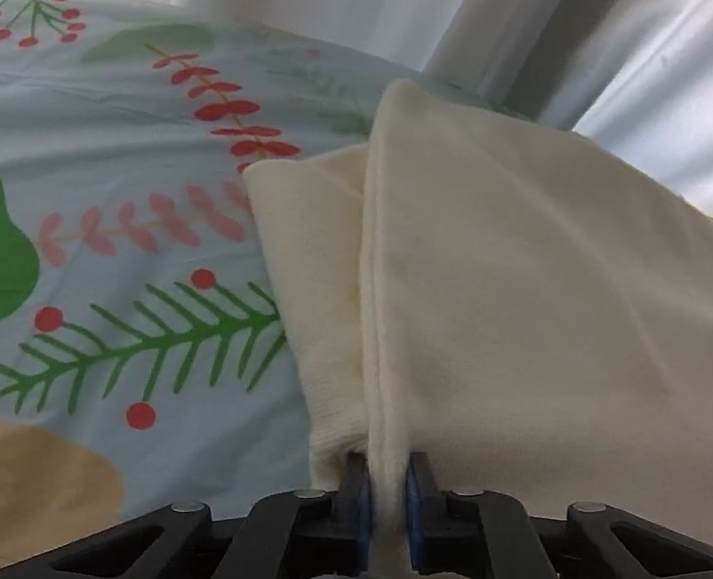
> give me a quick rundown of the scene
A dark two-finger gripper is at the bottom of the frame, with the edge of a folded cream cloth item between its fingertips. The cloth lies over a light blue-grey printed fabric with green and red sprigs and red berries. Pale, shiny draped material is behind it at the top right.
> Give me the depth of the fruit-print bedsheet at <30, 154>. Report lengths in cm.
Depth: 21.9 centimeters.
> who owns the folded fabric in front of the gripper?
Can't tell who owns it from the photo.
